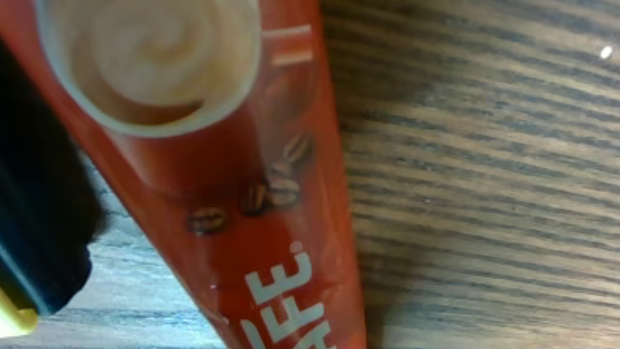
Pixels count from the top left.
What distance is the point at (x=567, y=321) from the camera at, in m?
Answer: It's 0.088 m away.
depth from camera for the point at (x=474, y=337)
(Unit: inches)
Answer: The camera is 3.6 in from the point at (x=474, y=337).
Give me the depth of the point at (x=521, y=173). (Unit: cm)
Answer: It's 7.0 cm away.
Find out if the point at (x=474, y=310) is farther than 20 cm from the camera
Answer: Nope
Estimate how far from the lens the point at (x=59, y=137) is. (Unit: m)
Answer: Around 0.066 m.
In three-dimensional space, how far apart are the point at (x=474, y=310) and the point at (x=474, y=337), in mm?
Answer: I'd say 8 mm.
